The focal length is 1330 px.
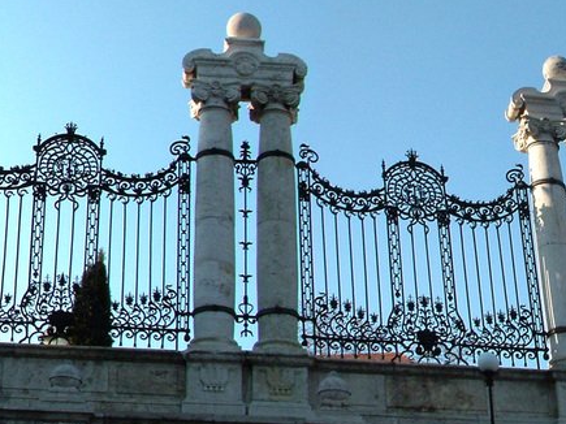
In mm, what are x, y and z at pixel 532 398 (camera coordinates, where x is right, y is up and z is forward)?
(2901, -2203, 16660)

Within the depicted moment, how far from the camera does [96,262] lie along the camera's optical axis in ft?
55.4

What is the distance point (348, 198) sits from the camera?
17.2 m

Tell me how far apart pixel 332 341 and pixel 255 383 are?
1.32 m

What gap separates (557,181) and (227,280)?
489cm

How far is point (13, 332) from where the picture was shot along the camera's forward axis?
15.3 metres

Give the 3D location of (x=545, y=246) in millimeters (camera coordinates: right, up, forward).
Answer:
(3262, -420, 17682)

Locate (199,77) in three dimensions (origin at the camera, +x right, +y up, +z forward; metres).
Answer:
(-1.06, 1.71, 16.94)

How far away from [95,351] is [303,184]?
3.57 meters

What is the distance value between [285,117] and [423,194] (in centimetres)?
205

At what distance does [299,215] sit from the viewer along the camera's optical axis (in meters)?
16.8

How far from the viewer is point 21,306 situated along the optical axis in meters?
15.4

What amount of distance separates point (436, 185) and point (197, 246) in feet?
11.3

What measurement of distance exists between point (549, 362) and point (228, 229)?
4237 mm

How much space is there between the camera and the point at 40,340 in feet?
50.8

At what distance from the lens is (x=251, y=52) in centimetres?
1720

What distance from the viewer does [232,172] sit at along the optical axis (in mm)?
16576

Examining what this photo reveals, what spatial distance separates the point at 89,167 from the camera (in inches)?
646
